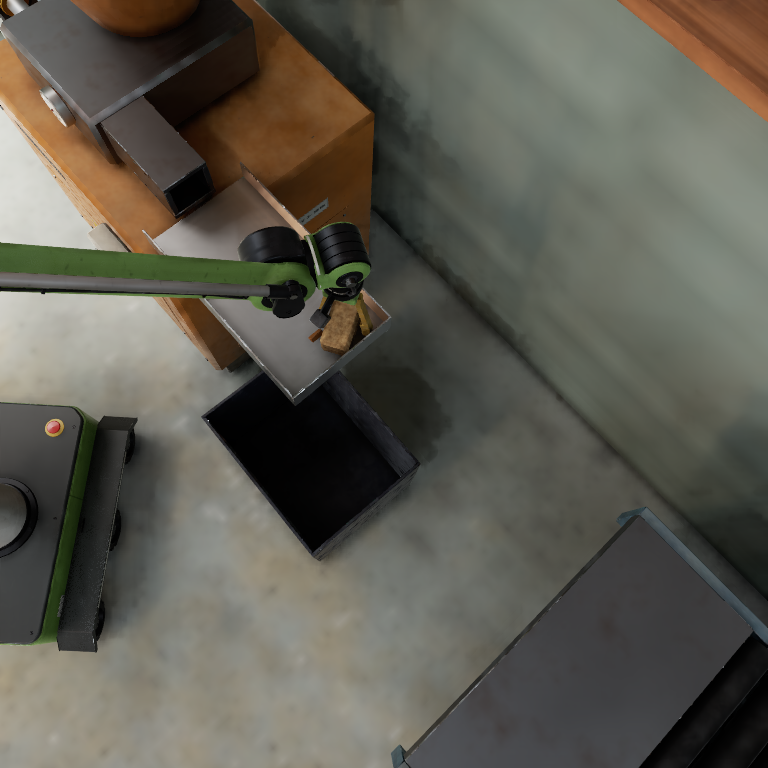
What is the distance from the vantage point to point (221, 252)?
127.6 cm

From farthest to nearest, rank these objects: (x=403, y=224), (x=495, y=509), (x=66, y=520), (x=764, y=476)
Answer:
(x=403, y=224) > (x=495, y=509) > (x=66, y=520) > (x=764, y=476)

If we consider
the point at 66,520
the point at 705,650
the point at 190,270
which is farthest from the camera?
the point at 66,520

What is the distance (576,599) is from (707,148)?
2.398 feet

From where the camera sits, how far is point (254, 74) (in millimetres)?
1438

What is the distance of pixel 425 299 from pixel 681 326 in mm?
896

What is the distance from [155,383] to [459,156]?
3.644 feet

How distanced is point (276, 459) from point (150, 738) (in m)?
0.790

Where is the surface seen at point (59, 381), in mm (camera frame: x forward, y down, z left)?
(1947, -8, 983)

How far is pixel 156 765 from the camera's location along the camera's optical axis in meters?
1.656

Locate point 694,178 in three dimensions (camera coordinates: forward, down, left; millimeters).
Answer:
(1073, -343, -518)

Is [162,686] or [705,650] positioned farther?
[162,686]

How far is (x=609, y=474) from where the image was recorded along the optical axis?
6.352 feet

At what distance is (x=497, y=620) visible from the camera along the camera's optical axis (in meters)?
1.798

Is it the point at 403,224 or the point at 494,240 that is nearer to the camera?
the point at 494,240

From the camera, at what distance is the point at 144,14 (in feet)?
3.929

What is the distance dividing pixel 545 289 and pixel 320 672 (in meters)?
1.184

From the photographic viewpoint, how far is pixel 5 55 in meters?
1.424

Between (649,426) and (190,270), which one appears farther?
(649,426)

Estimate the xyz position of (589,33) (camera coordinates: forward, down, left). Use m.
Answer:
(1.044, -0.569, -0.334)

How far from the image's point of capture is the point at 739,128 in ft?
3.121

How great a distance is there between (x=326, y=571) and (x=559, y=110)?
4.281 feet

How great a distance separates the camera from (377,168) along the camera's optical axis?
6.385 feet
